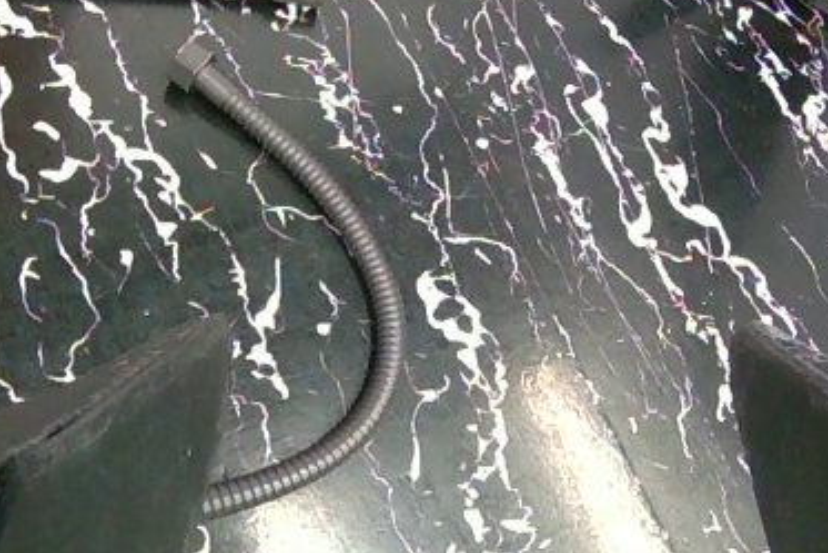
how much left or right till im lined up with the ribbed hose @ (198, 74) Looks like 5.3 inches to the left.
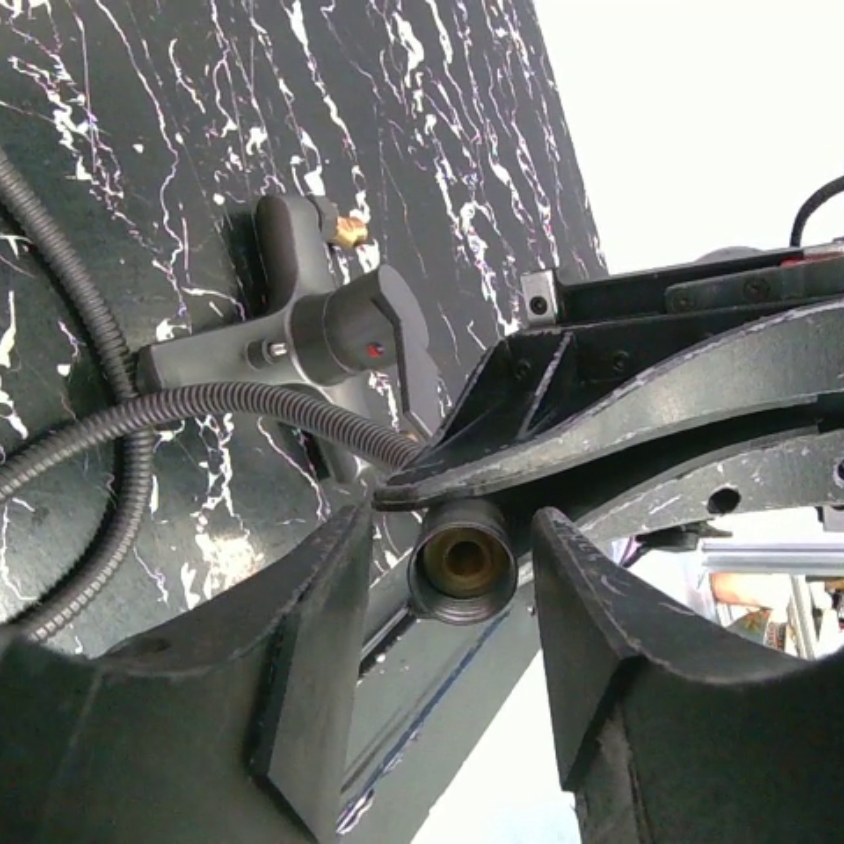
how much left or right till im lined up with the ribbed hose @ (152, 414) Looks like 5.3 inches to the left.
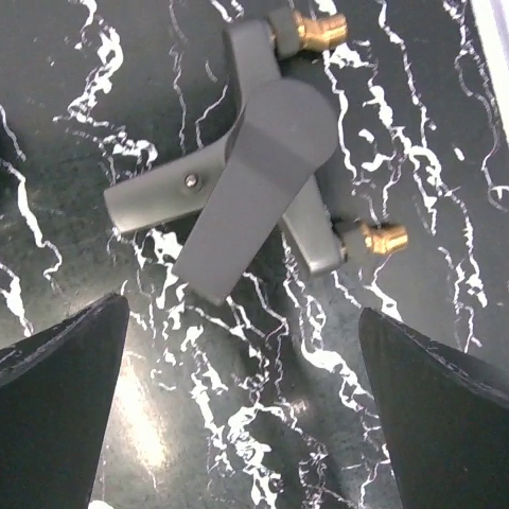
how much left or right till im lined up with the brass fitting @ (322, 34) Looks like 2.1 inches to the right.
